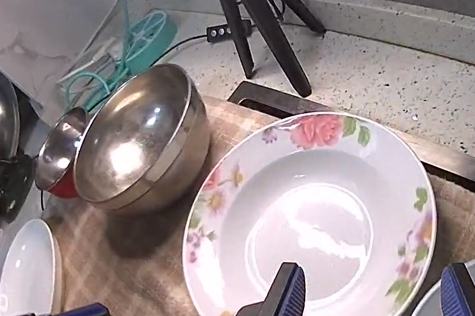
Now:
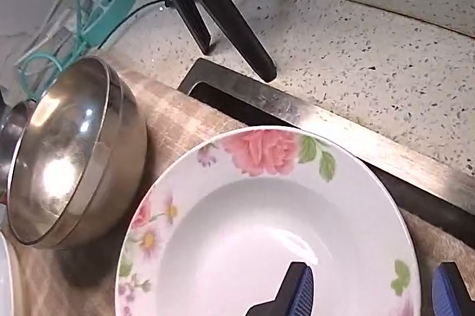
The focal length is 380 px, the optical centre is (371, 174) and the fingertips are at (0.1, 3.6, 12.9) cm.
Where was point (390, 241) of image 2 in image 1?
[413, 178]
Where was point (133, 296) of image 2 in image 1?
[199, 244]
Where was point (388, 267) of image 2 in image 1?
[411, 195]
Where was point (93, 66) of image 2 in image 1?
[170, 70]
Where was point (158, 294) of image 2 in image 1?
[221, 242]
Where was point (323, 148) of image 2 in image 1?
[361, 124]
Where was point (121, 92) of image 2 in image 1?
[195, 91]
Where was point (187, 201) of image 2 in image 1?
[250, 170]
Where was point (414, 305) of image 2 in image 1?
[432, 212]
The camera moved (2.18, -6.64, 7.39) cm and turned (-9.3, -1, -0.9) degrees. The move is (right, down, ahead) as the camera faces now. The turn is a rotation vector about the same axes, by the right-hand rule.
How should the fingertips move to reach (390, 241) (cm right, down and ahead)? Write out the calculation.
Same point in image 1: (413, 178)
Lens distortion: small
Without the rotation = (413, 178) rotated by (9.3, 1, 0.9) degrees = (421, 117)
Shift in y = 117 - 241 = -124 px
Pixels from centre = 117 - 174 = -57 px
Depth = (focal length · move down - pixels from centre · move ahead) / shift = (380 · (-6.64) - (-57) · 7.39) / (-124) = (-2523.2 - (-421.23)) / (-124) = -2101.97 / (-124) = 17.0 cm
Right of the camera = (x - centre x) · depth / focal length = (390 - 371) · 17.0 / 380 = 0.8 cm
Down from the camera = (y - centre y) · depth / focal length = (241 - 174) · 17.0 / 380 = 3.0 cm
From the fingertips = (right, down, depth) - fingertips = (0.8, 3.0, 17.0) - (0.1, 3.6, 12.9) = (0.7, -0.6, 4.1) cm
Is that point where the fingertips would close? no
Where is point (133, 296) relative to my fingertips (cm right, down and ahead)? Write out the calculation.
Same point in image 1: (199, 244)
Lens distortion: too large to triangulate
Depth ≈ 18.7 cm
Right of the camera ≈ -14.4 cm
Down from the camera ≈ 7.4 cm
From the fingertips = (right, down, depth) - fingertips = (-14.4, 7.4, 18.7) - (0.1, 3.6, 12.9) = (-14.5, 3.8, 5.8) cm
Is that point where the fingertips would close? no
